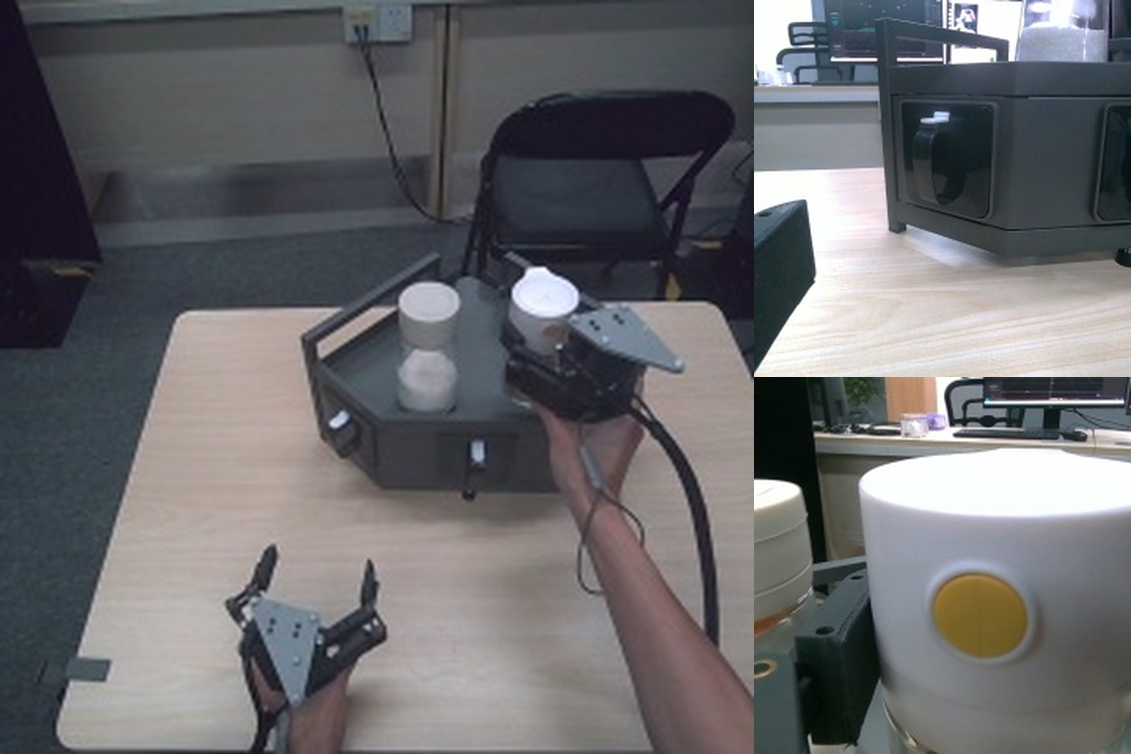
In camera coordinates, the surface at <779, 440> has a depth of 143 cm.
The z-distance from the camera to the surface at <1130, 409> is 148 cm.
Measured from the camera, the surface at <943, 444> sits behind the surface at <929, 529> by 146 cm.
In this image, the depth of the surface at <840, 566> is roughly 33 cm.
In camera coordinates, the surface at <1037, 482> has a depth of 7 cm.
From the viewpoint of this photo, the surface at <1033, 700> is 7 cm away.
